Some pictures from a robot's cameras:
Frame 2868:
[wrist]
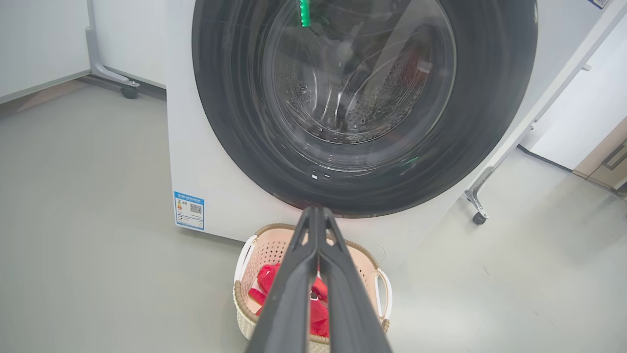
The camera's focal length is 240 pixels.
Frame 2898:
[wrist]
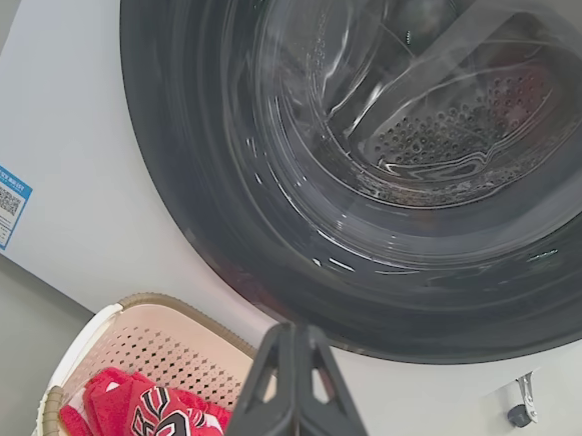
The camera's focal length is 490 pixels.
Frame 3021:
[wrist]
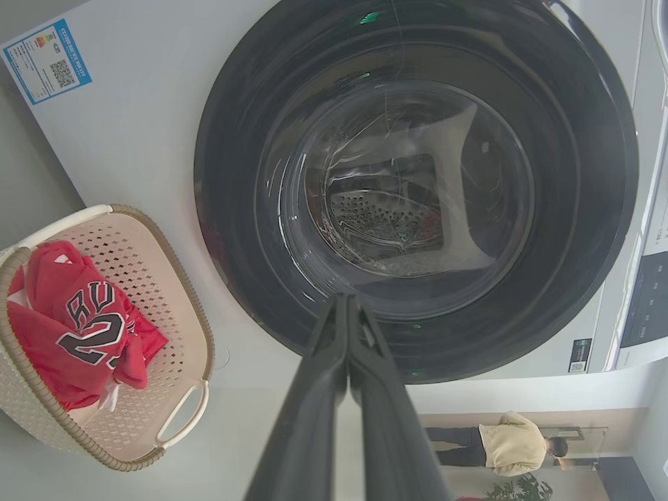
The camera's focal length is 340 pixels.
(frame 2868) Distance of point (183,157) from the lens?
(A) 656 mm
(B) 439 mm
(B)
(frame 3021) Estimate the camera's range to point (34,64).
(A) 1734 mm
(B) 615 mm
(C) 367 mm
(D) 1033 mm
(C)
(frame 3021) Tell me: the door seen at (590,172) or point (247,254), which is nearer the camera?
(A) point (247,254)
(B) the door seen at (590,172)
(B)
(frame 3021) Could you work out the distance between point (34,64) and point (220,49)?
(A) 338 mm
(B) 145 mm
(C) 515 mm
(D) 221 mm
(D)
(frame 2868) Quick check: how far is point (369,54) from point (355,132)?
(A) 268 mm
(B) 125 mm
(B)
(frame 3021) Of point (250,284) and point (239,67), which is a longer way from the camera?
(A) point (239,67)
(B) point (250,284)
(B)
